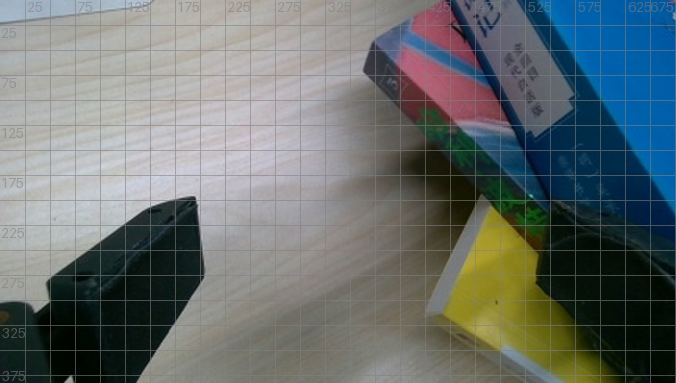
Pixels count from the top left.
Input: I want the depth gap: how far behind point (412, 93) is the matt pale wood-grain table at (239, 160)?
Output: roughly 0.049 metres
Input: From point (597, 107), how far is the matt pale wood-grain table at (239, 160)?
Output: roughly 0.137 metres
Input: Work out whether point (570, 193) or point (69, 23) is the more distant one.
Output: point (69, 23)
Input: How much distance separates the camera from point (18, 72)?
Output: roughly 0.164 metres
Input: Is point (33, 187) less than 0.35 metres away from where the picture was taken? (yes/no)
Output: yes
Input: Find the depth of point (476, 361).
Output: roughly 0.149 metres
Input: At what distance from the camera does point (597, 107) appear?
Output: roughly 0.086 metres
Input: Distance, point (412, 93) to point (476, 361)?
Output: roughly 0.116 metres
